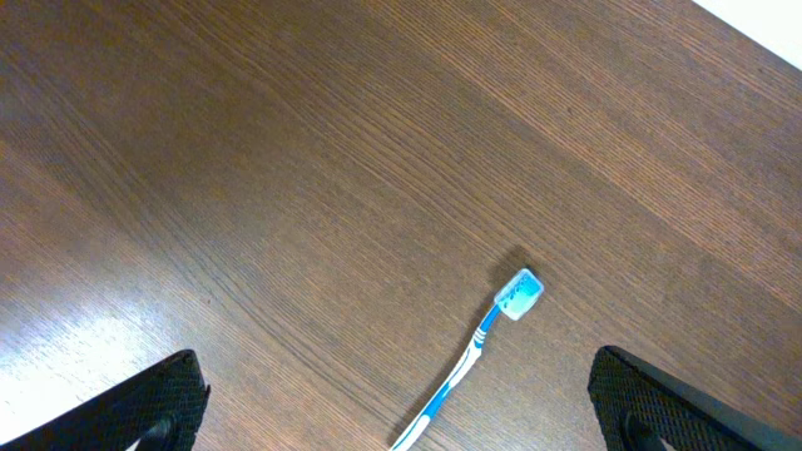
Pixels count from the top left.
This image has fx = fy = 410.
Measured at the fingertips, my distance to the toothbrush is 0.239 m.
